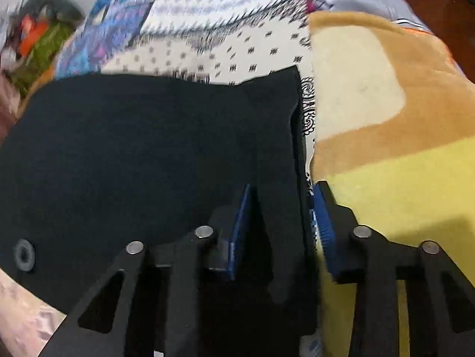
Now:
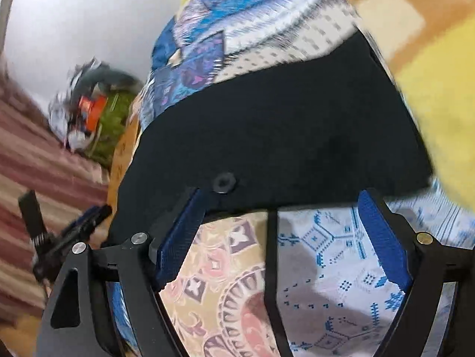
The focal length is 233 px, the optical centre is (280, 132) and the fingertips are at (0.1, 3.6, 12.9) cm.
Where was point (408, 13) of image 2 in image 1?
[382, 77]
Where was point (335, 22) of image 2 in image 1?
[274, 43]
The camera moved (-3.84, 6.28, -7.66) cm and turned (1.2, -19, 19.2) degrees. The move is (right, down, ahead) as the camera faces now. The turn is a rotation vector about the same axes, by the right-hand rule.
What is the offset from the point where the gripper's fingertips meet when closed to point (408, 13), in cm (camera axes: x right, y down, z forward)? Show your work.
In image 1: (382, 77)
Lens distortion: too large to triangulate
Depth ≈ 20.1 cm
Right of the camera ≈ 13.9 cm
Down from the camera ≈ -13.0 cm
Offset = (right, down, depth) - fingertips = (13.9, -13.0, 20.1) - (0.1, 3.6, 12.9) = (13.8, -16.6, 7.2) cm
Between the fingers? no
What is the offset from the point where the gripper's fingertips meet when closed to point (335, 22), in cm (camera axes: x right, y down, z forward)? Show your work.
In image 1: (274, 43)
Lens distortion: too large to triangulate
Depth ≈ 27.3 cm
Right of the camera ≈ 7.2 cm
Down from the camera ≈ -14.4 cm
Offset = (right, down, depth) - fingertips = (7.2, -14.4, 27.3) - (0.1, 3.6, 12.9) = (7.1, -18.0, 14.4) cm
Between the fingers? no
